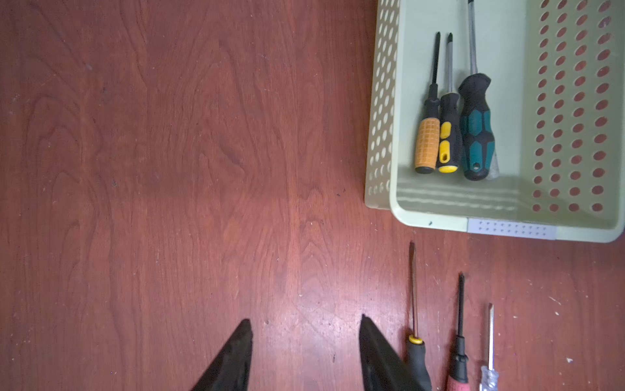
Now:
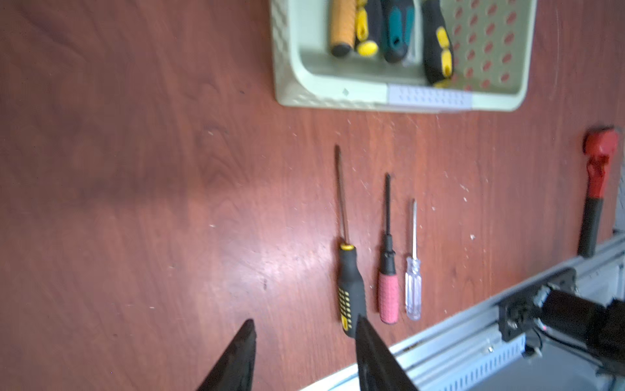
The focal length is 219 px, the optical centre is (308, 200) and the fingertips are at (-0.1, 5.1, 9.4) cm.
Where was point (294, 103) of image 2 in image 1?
[378, 208]
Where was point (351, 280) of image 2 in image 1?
[418, 376]
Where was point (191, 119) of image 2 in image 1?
[300, 212]
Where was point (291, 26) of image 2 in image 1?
[392, 168]
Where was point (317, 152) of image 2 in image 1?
[393, 245]
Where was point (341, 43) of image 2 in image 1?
[425, 166]
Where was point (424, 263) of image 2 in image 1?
[504, 378]
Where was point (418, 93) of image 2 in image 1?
[496, 224]
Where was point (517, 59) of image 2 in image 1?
[610, 194]
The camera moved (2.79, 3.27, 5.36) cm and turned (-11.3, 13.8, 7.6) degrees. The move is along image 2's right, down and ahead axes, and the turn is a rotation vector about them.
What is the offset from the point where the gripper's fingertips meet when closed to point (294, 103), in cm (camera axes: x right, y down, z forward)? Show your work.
Same point in image 1: (378, 208)
Lens distortion: small, but non-square pixels can throw off triangulation
Depth ≈ 19.7 cm
Right of the camera ≈ -1.3 cm
Down from the camera ≈ -8.1 cm
From the fingertips = (right, down, depth) - fingertips = (-1.3, -8.1, 19.7) - (-0.1, 5.1, 9.4) = (-1.2, -13.2, 10.3) cm
If I closed now, would that point be between the fingertips? no
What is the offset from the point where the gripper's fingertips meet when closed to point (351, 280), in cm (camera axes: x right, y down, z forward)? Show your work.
Same point in image 1: (418, 376)
Lens distortion: small
Corrected for the turn = (418, 376) rotated by (11.3, -13.8, -7.6) degrees = (365, 294)
Disparity in x = 365 - 351 = 14 px
Pixels from centre = 365 - 308 = 57 px
Depth = (focal length · move right - pixels from centre · move ahead) / disparity = (219 · 2.79 - 57 · 5.36) / 14 = (611.01 - 305.52) / 14 = 305.49 / 14 = 21.8 cm
Right of the camera ≈ 4.3 cm
Down from the camera ≈ 7.4 cm
From the fingertips = (right, down, depth) - fingertips = (4.3, 7.4, 21.8) - (-0.1, 5.1, 9.4) = (4.4, 2.3, 12.4) cm
If I closed now, would that point be between the fingertips? no
